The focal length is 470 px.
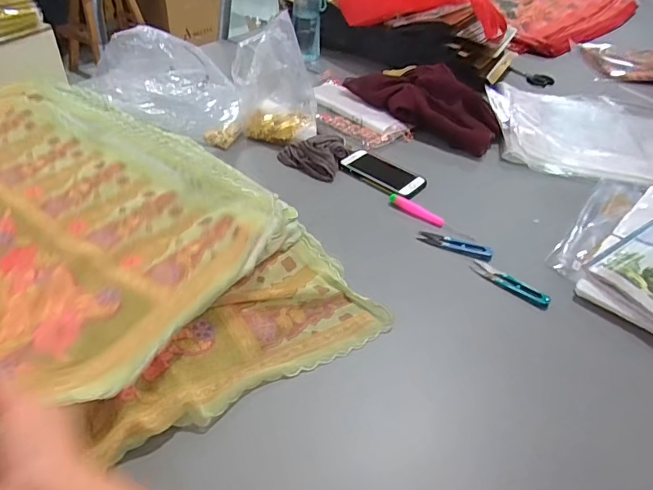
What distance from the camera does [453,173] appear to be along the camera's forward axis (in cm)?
81.8

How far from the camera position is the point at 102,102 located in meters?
0.759

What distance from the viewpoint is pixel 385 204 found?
69.8cm

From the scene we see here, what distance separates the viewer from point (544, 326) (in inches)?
22.29

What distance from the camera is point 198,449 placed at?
0.677m

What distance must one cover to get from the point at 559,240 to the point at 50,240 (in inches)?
26.05

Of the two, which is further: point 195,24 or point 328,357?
point 195,24

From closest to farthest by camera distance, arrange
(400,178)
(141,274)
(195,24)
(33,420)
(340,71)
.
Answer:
(33,420) → (141,274) → (400,178) → (340,71) → (195,24)

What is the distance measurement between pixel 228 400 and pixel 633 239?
55.9 cm

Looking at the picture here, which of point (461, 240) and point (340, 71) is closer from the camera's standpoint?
point (461, 240)

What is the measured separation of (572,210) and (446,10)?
0.519 m

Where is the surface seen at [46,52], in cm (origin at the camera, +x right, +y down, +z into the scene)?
(-122.1, -83.9, 204.1)

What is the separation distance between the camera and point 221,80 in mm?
844

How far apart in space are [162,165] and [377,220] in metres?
0.315

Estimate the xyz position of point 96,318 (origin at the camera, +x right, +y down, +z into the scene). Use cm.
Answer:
(-21.3, 6.8, 44.1)

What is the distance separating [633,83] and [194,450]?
1240 mm

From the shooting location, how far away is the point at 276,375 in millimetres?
476

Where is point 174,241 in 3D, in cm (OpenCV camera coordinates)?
(-17.7, -0.4, 55.1)

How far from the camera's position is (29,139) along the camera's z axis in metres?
0.688

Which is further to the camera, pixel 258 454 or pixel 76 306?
pixel 258 454

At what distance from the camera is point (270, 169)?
77.3 centimetres

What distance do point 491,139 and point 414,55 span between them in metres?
0.334

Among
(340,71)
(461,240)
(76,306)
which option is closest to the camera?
(76,306)
